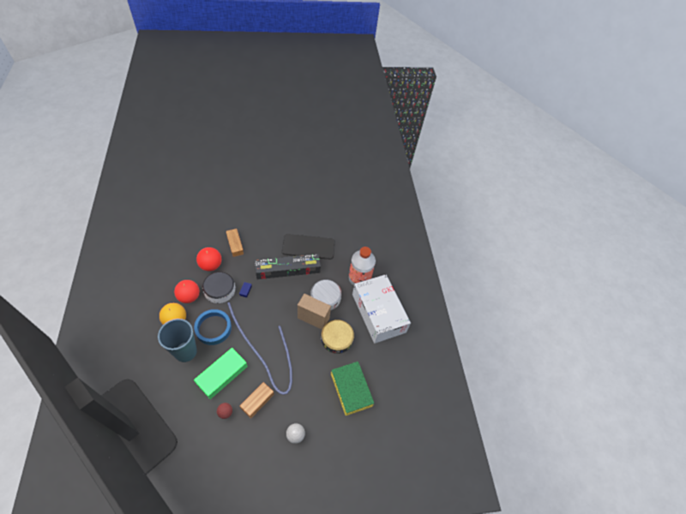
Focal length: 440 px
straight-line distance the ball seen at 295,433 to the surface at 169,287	54 cm
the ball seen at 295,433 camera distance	100 cm
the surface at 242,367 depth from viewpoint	110 cm
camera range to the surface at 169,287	123 cm
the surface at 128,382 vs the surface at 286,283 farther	the surface at 286,283
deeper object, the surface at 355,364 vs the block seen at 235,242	the block seen at 235,242
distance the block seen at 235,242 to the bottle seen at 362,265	39 cm
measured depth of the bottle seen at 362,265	119 cm
